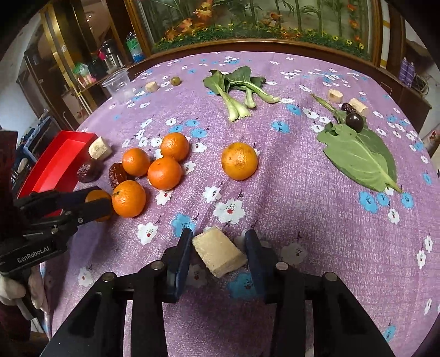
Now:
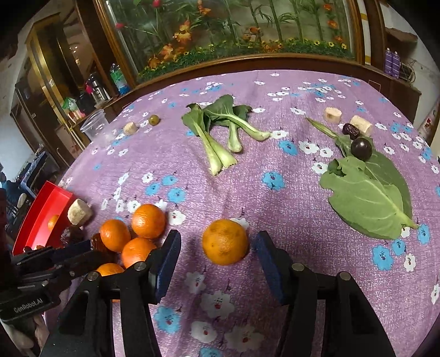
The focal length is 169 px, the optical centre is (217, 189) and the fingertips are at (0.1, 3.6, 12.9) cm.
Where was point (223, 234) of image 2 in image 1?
[239, 150]
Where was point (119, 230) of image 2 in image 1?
[142, 157]
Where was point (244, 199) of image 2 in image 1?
[256, 137]
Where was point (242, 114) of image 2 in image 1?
[257, 83]
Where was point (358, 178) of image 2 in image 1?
[348, 138]
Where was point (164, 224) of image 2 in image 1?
[188, 150]
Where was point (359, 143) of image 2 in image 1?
[352, 116]
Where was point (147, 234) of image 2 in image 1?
[175, 154]
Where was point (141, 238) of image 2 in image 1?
[168, 156]
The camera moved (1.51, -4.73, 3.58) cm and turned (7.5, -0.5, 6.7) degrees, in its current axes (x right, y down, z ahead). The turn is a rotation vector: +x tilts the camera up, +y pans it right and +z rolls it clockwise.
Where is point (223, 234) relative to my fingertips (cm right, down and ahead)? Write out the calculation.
Match in image 1: (239, 150)
Lens distortion: small
With the camera's turn undone = (239, 150) rotated by (-7.5, 0.5, -6.7) degrees = (237, 170)
Disparity in y = 170 − 234 = -64 px
Pixels from centre = 170 − 189 = -19 px
Depth = (focal length × move down − pixels from centre × move ahead) ÷ disparity = (169 × (-4.73) − (-19) × 3.58) ÷ (-64) = (-799.37 − (-68.02)) ÷ (-64) = -731.35 ÷ (-64) = 11.4 cm
Right of the camera = (x − centre x) × depth ÷ focal length = (223 − 217) × 11.4 ÷ 169 = 0.4 cm
Down from the camera = (y − centre y) × depth ÷ focal length = (234 − 189) × 11.4 ÷ 169 = 3.0 cm
From the fingertips = (right, down, depth) − fingertips = (0.4, 3.0, 11.4) − (0.1, 3.6, 12.9) = (0.3, -0.6, -1.5) cm
Between the fingers? yes
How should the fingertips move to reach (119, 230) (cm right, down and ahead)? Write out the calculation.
Match in image 1: (142, 157)
Lens distortion: too large to triangulate
Depth ≈ 13.9 cm
Right of the camera ≈ -9.4 cm
Down from the camera ≈ 3.9 cm
From the fingertips = (right, down, depth) − fingertips = (-9.4, 3.9, 13.9) − (0.1, 3.6, 12.9) = (-9.5, 0.3, 1.0) cm
Between the fingers? no
